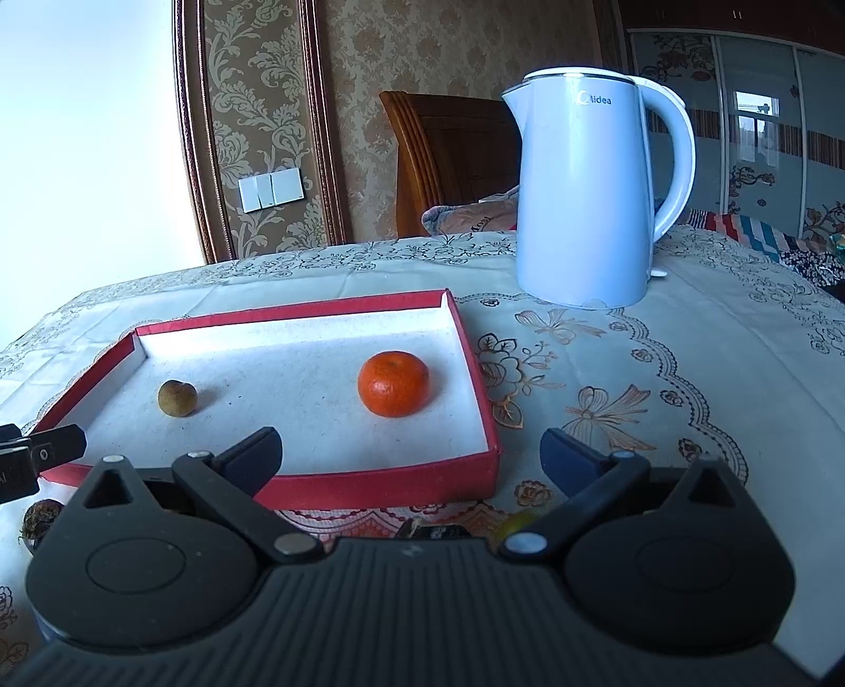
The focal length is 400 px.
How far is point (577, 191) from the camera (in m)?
0.320
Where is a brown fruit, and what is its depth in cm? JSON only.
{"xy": [177, 398], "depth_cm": 24.1}
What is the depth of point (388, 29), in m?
1.035
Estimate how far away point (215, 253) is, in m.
0.885
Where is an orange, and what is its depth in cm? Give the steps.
Location: (393, 383)
Opposite edges: (356, 384), (430, 384)
Span in pixels = 430 − 356 = 74 px
Physical span ≈ 4.4 cm
Depth = focal length × physical span / span in pixels = 400 × 4.4 / 74 = 23.8 cm
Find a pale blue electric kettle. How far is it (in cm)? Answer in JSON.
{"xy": [581, 185], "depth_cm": 31.6}
